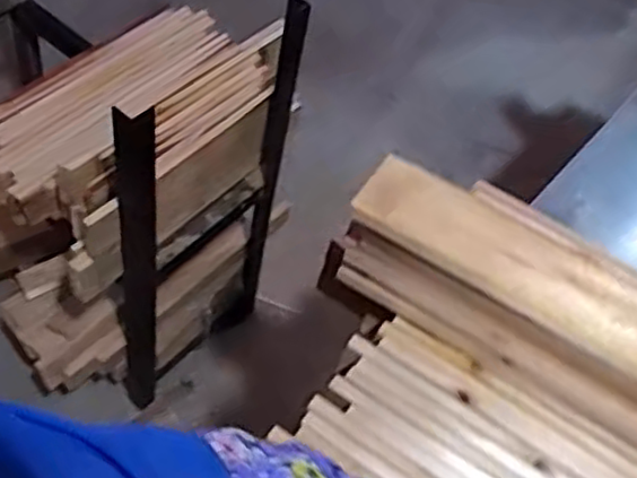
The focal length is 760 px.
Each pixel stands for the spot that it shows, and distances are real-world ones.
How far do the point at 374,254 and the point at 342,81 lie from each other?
1296mm

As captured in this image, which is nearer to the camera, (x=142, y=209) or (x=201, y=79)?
(x=142, y=209)

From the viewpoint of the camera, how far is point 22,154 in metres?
1.159

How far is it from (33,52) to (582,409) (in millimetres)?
1281

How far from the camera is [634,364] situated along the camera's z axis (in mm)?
651

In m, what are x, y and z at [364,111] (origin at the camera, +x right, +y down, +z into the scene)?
(0.114, -0.334, 2.016)

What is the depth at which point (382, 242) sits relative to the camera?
711mm

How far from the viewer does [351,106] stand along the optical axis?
1990mm

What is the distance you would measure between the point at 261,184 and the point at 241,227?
205 millimetres

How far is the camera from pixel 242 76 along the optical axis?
119.0 cm

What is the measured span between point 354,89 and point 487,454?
1.397 m

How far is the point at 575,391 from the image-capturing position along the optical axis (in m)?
0.713

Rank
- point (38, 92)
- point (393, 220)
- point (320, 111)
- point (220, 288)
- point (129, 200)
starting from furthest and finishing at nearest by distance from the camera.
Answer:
point (320, 111) > point (220, 288) > point (38, 92) > point (129, 200) > point (393, 220)

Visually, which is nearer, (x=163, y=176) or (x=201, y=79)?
(x=163, y=176)

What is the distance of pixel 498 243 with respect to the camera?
2.220ft

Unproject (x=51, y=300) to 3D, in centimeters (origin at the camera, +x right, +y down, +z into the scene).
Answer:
(-47.3, 10.9, 130.7)

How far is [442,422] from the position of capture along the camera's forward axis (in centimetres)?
71.3

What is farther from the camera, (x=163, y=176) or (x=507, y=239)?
(x=163, y=176)

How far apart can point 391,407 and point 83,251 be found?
53.0 centimetres

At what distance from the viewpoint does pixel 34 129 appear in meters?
1.171

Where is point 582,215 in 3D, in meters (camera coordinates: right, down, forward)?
(0.334, -0.032, 1.043)

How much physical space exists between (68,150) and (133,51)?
0.232 meters

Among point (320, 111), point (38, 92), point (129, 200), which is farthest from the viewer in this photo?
point (320, 111)
